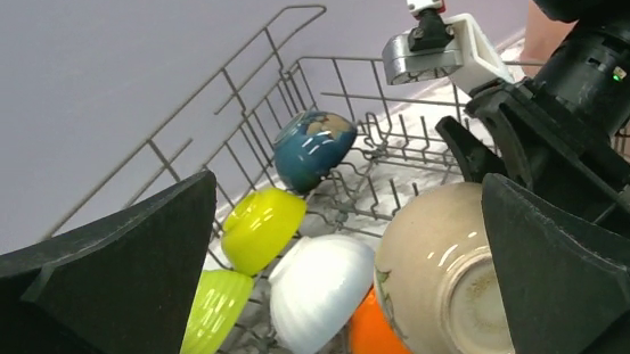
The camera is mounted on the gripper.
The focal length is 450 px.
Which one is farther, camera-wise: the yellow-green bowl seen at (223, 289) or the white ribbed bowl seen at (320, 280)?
the yellow-green bowl
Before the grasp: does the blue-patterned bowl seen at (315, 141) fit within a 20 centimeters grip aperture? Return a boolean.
true
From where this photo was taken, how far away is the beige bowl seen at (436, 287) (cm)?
22.6 centimeters
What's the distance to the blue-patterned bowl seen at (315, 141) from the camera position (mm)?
549 millimeters
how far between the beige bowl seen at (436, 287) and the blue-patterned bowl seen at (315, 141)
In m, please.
0.344 meters
